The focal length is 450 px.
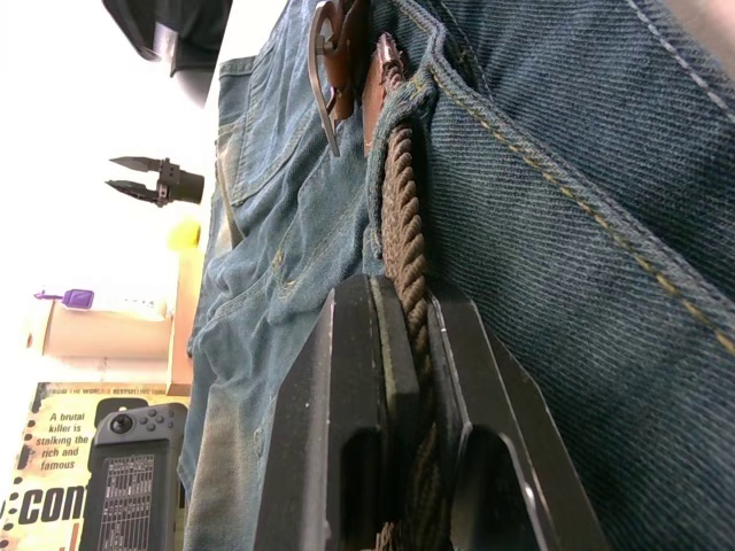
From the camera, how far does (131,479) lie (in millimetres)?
475

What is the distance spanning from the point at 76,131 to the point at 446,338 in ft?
3.18

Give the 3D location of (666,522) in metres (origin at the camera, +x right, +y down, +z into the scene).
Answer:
(0.041, 0.034, 0.060)

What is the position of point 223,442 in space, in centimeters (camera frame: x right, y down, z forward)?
(-10.0, 11.9, 31.3)

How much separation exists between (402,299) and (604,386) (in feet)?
0.11

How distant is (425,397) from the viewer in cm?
6.5

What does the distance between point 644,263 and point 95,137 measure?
38.03 inches

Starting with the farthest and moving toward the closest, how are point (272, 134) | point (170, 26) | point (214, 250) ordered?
point (170, 26)
point (214, 250)
point (272, 134)

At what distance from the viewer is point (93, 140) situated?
82.1 cm

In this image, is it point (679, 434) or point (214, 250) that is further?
point (214, 250)

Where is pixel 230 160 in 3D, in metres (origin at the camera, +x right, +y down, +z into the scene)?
(-0.133, -0.111, 0.441)

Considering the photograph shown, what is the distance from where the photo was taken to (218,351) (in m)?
0.35

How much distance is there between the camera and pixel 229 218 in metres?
0.40

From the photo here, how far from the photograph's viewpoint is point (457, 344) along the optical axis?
66 millimetres

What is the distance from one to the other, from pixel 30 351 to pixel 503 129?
2.089 feet

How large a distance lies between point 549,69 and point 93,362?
64.4 centimetres

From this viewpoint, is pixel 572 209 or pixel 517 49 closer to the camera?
pixel 572 209

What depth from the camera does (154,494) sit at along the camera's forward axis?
0.47m

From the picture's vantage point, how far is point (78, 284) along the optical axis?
0.65 metres

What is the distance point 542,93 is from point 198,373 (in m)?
0.36

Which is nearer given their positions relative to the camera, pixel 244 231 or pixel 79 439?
pixel 244 231

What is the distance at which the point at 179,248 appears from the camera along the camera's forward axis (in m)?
0.71

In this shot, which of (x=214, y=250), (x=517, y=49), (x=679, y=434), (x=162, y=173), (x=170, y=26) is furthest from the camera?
(x=170, y=26)
